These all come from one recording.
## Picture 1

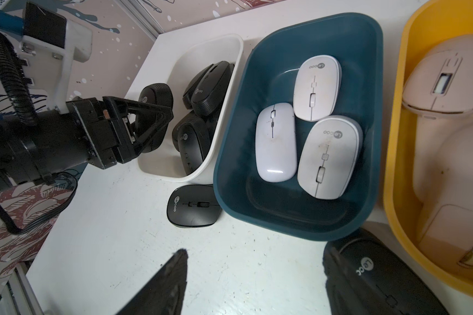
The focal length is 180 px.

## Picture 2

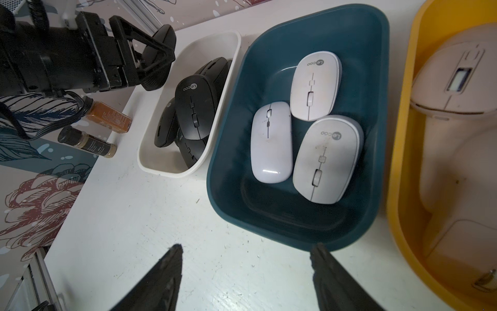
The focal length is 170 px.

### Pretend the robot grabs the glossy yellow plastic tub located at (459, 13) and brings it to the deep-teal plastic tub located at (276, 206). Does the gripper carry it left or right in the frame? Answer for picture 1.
left

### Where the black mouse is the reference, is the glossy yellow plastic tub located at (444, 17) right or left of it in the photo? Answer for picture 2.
right

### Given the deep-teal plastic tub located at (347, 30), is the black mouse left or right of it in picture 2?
left

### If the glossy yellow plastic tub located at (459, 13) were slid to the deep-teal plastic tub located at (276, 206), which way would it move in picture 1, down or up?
down

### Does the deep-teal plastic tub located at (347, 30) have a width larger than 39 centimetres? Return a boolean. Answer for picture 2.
false

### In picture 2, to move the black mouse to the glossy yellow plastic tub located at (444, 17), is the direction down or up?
up

